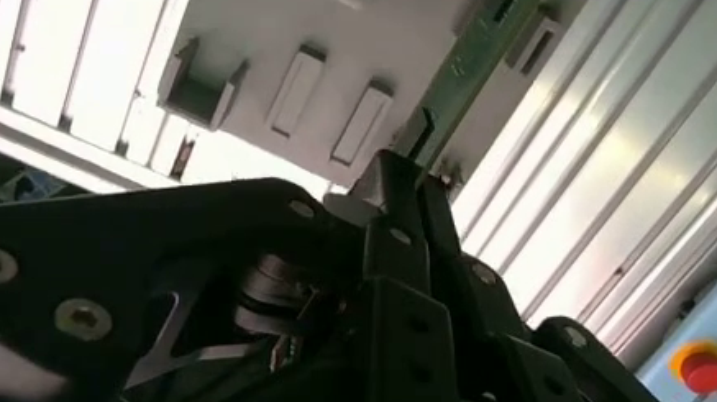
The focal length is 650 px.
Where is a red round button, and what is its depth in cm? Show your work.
Position in the image: (703, 373)
Opposite edges: (705, 351), (705, 392)
Size in pixels = 392 - 351 = 41 px
Real size ≈ 2.8 cm
Depth = focal length × real size / size in pixels = 650 × 2.8 / 41 = 44.4 cm
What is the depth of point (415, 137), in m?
0.168
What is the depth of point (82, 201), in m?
0.091
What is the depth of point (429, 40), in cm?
38.9
